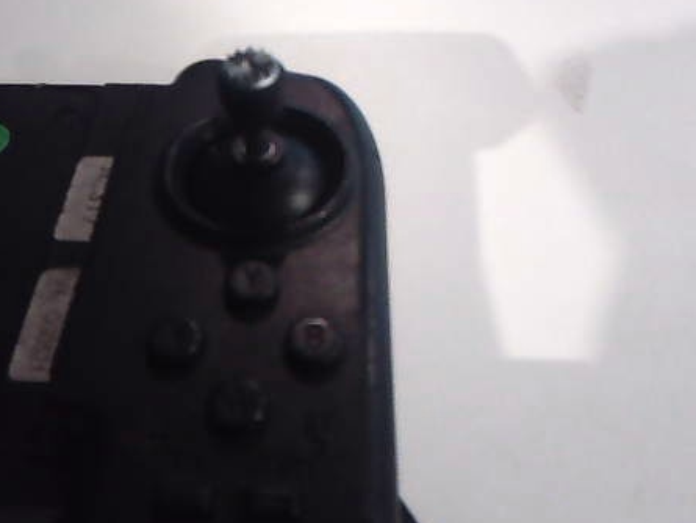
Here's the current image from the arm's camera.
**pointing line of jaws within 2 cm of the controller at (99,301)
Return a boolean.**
False

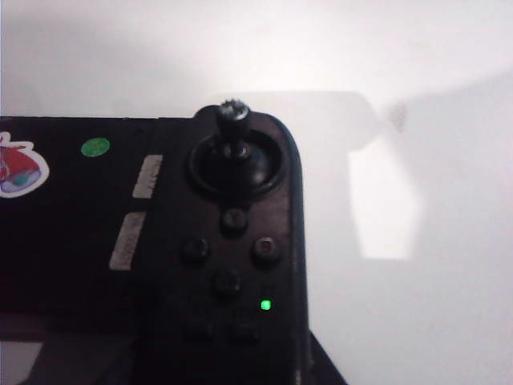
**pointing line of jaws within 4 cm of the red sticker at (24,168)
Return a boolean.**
False

